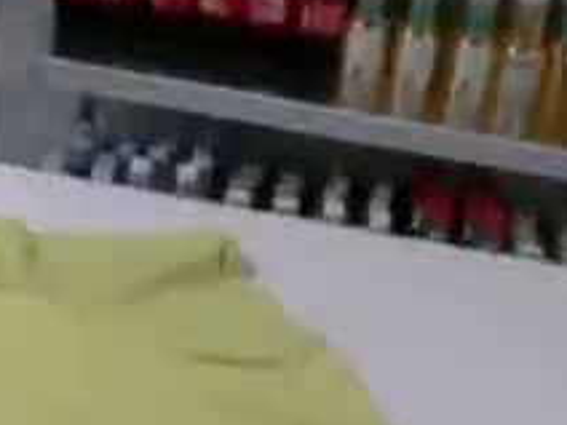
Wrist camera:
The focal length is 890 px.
Is the spot at pixel x=373, y=121 in excess of 80 centimeters from the lens?
A) No
B) Yes
Answer: B
the depth at the spot at pixel x=86, y=415?
A) 97.5 centimeters
B) 17.8 centimeters
C) 55.3 centimeters
D) 31.3 centimeters
Answer: D
What is the depth value of the spot at pixel x=161, y=204?
A) 27.3 centimeters
B) 229.0 centimeters
C) 55.4 centimeters
D) 112.7 centimeters
Answer: C
Which has the larger depth value, the spot at pixel x=102, y=332 or the spot at pixel x=204, y=231?
A) the spot at pixel x=204, y=231
B) the spot at pixel x=102, y=332
Answer: A
What's the depth to the spot at pixel x=394, y=199?
A) 86.9 centimeters
B) 142.9 centimeters
C) 235.0 centimeters
Answer: B
Taking 60 centimeters as the threshold, is the spot at pixel x=386, y=1 beyond it from the camera?
A) Yes
B) No
Answer: A
